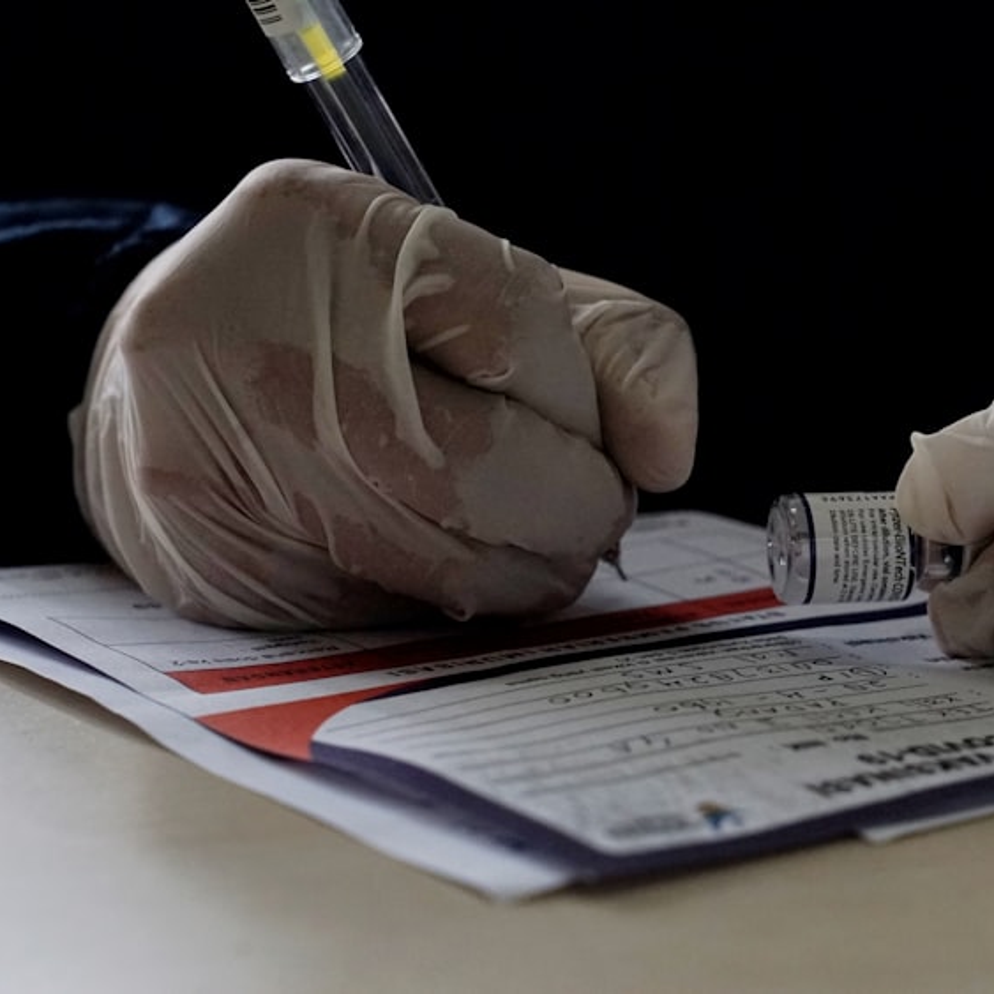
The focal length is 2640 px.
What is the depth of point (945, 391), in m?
0.608
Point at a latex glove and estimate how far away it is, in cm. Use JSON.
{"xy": [369, 415], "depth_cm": 45.4}
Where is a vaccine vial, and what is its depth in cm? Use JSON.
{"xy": [850, 549], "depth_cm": 46.5}
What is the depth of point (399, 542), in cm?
46.8
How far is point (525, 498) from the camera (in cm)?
46.5
